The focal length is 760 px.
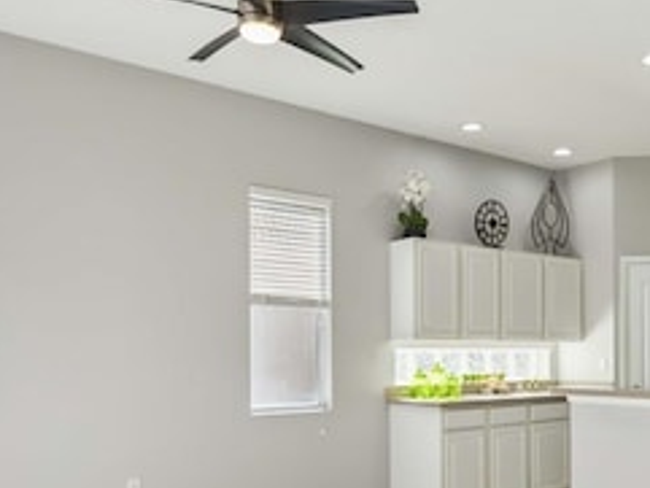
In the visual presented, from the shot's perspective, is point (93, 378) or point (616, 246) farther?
point (616, 246)

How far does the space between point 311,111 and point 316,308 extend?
56.4 inches

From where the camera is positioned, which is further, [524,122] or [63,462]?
[524,122]

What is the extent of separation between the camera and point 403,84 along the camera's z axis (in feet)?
16.9

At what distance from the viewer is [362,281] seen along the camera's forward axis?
5879 mm

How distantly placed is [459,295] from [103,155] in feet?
9.24

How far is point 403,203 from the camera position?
6.17 meters

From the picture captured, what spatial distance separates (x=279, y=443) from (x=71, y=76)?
8.70 feet

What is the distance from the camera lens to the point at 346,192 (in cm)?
589

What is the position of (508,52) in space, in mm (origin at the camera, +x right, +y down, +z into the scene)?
(1094, -1095, 4537)

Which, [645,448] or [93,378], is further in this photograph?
[93,378]

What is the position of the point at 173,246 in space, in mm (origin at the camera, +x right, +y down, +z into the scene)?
(-927, 49, 5065)

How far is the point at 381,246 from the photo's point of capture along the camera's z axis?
6.02m

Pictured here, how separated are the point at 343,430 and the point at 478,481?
111cm

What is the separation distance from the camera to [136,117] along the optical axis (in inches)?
199

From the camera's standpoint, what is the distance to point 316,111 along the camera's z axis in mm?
5814

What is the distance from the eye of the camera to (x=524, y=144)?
6459mm

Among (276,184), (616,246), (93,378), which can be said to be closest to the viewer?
(93,378)

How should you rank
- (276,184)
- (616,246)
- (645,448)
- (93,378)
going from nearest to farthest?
(645,448), (93,378), (276,184), (616,246)

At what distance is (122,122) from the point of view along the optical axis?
500 centimetres

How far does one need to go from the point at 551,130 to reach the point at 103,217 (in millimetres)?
3418

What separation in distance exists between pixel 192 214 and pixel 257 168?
0.60 metres

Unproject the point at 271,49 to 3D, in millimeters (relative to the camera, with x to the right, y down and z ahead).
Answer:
(-276, -1092, 4705)
